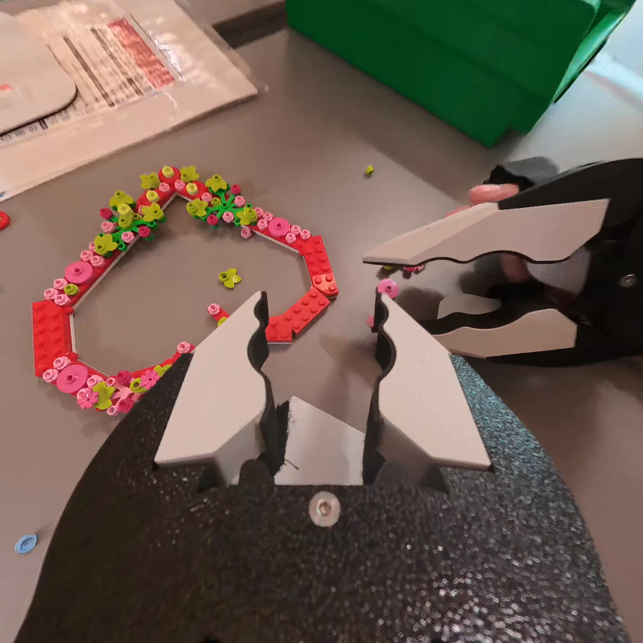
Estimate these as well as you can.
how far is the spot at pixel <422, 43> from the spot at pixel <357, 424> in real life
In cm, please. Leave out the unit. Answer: 31.7
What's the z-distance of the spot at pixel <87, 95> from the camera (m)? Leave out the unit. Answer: 0.243
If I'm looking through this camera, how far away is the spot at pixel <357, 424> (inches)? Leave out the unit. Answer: 6.7
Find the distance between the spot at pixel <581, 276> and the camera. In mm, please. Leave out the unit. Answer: 138
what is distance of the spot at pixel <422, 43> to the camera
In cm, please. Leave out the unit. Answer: 23.1
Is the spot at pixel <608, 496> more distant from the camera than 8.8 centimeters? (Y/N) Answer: Y
